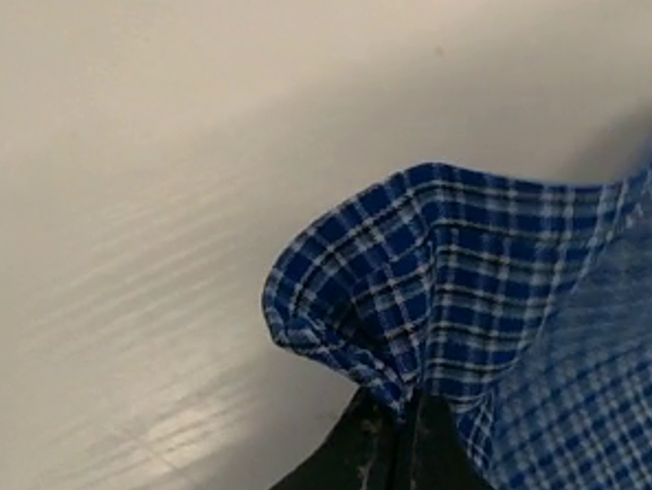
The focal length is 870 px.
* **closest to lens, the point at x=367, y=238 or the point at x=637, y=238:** point at x=367, y=238
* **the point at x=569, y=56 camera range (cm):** 23.9
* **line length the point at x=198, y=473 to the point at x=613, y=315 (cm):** 11.5
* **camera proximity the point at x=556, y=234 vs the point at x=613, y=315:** point at x=556, y=234
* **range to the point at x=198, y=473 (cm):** 22.8
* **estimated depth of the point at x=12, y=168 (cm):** 23.7
